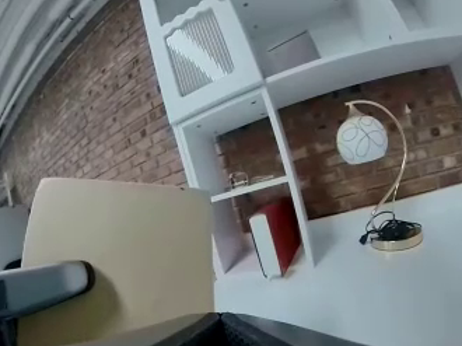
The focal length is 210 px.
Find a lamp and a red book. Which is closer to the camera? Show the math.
Lamp: pixel (363, 140), depth ≈ 44.7 cm
Red book: pixel (275, 227), depth ≈ 52.6 cm
Comparison: 44.7 < 52.6
Closer to the camera: lamp
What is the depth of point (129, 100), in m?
1.072
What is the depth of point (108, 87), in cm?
112.3
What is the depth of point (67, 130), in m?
1.350
